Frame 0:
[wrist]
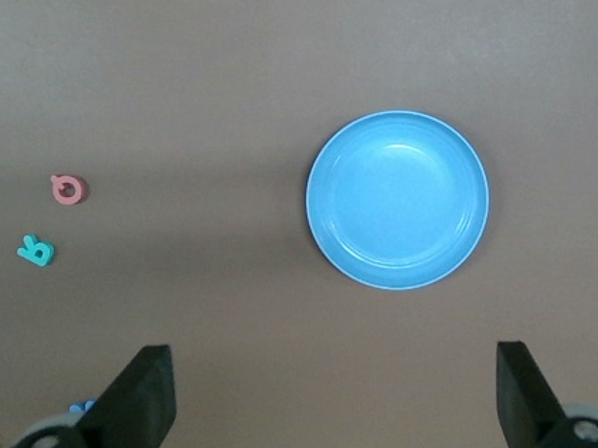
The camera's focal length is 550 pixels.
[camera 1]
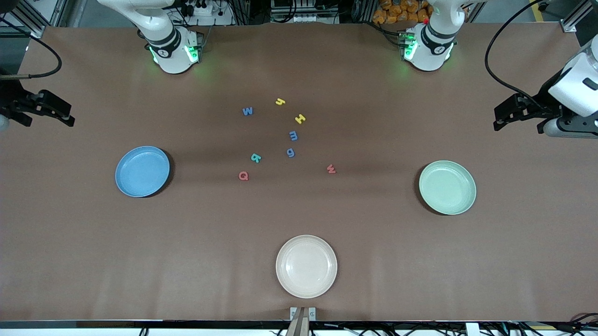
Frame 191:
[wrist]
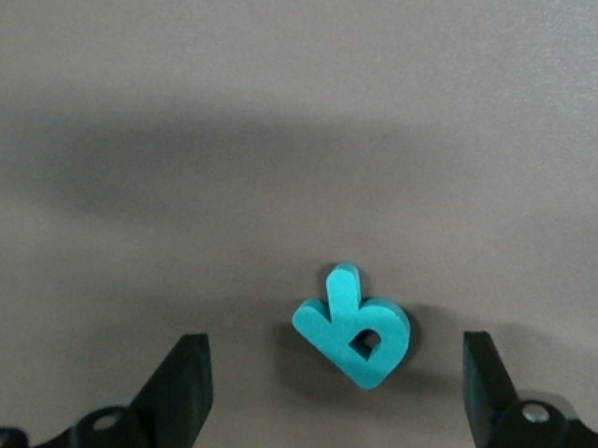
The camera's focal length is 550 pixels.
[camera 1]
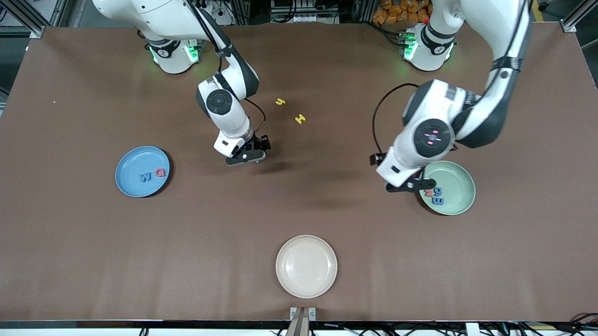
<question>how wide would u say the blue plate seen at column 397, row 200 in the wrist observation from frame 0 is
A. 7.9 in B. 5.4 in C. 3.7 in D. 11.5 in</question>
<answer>A</answer>
